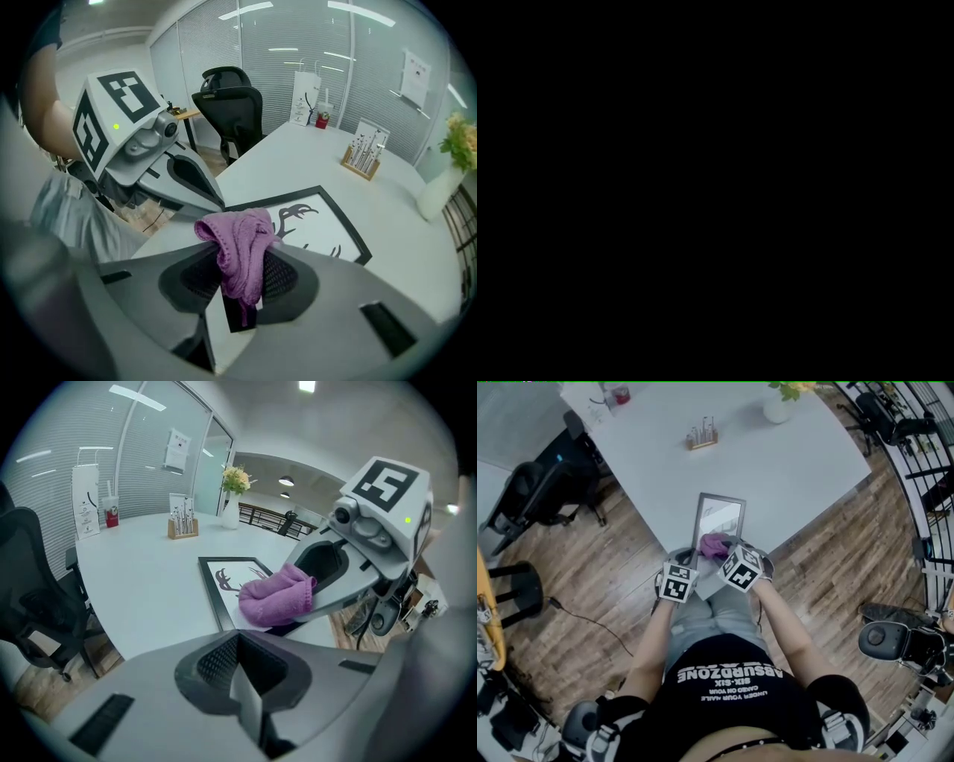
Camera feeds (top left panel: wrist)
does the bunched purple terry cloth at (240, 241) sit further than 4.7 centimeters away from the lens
yes
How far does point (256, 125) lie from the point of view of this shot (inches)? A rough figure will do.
Point (256, 125) sits about 24 inches away.
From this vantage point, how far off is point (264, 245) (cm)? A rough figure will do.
Its depth is about 8 centimeters.
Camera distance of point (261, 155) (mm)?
The depth is 302 millimeters.
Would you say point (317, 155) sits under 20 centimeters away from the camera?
no
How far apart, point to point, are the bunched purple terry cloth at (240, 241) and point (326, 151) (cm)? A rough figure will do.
Best guess: 41 centimeters.
